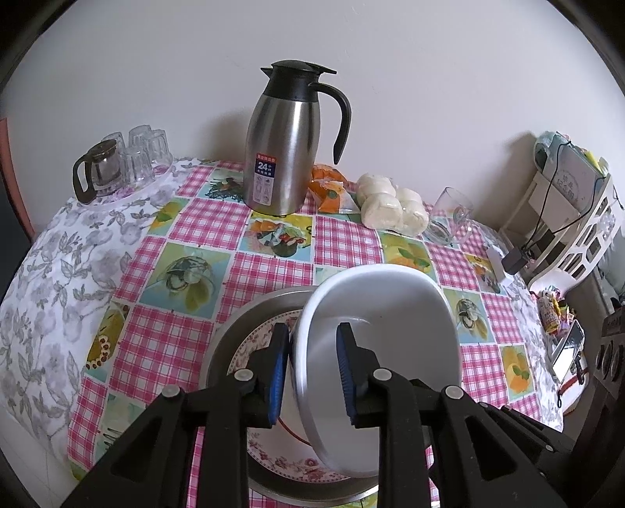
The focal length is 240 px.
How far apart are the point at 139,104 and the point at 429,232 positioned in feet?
2.61

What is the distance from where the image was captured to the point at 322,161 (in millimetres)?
543

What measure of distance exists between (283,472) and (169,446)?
16.1 centimetres

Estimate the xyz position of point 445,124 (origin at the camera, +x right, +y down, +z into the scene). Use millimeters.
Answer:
(334, -360, 449)

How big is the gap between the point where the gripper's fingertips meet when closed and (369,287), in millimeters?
43

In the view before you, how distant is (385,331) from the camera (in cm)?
16.3

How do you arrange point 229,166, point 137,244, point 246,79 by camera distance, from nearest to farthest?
point 137,244
point 246,79
point 229,166

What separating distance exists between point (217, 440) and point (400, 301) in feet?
0.43

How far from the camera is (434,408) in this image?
0.208 feet

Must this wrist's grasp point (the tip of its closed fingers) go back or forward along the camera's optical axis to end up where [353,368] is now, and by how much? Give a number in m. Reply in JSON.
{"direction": "back", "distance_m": 0.049}

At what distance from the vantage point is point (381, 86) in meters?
0.40

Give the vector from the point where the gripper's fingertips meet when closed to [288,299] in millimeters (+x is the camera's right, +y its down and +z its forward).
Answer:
(-25, -2, 123)

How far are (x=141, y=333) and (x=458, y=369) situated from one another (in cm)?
32.9

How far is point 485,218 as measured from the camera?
0.65 m

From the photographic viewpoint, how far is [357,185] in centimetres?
48.9

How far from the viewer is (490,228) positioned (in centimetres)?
63.0

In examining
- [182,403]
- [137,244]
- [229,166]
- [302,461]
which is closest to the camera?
[182,403]

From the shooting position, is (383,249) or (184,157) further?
(184,157)

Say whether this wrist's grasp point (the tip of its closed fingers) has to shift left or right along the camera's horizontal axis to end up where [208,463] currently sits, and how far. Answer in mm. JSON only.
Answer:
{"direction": "left", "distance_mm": 25}

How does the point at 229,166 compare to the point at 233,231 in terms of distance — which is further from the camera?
the point at 229,166

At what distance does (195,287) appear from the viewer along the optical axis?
0.30 m

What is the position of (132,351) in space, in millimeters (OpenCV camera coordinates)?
(-219, 102, 221)

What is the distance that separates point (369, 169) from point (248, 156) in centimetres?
33.0

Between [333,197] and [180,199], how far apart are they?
0.30m

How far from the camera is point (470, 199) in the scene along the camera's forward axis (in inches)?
23.77

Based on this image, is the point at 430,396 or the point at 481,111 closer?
the point at 430,396

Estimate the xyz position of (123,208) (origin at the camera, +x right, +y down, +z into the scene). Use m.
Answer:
(-0.377, -0.122, 0.361)
